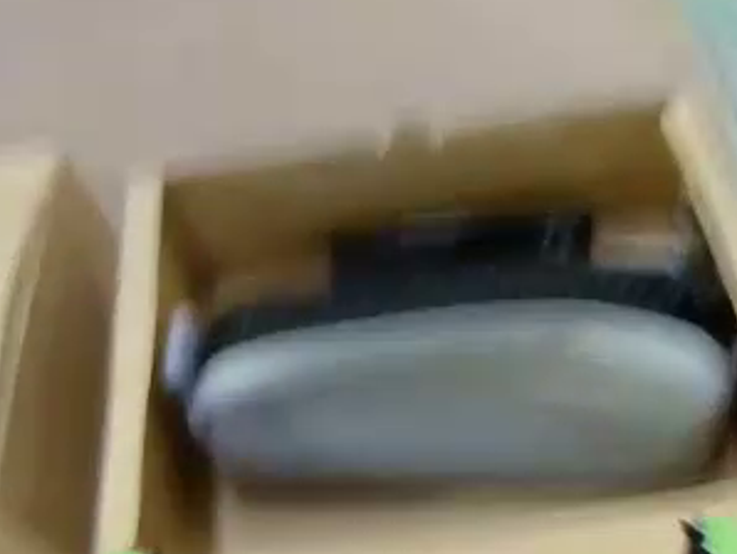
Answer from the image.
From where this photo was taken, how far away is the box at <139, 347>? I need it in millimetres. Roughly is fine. Its depth is about 319mm.
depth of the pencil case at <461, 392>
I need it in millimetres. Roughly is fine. Looks like 304mm.
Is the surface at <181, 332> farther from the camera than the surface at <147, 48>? no
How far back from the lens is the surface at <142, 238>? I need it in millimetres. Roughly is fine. Somewhere near 351mm.
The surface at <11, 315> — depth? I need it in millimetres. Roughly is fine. Approximately 334mm.
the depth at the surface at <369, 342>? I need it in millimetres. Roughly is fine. I'd estimate 300mm.
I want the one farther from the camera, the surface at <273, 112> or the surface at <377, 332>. The surface at <273, 112> is the farther one.
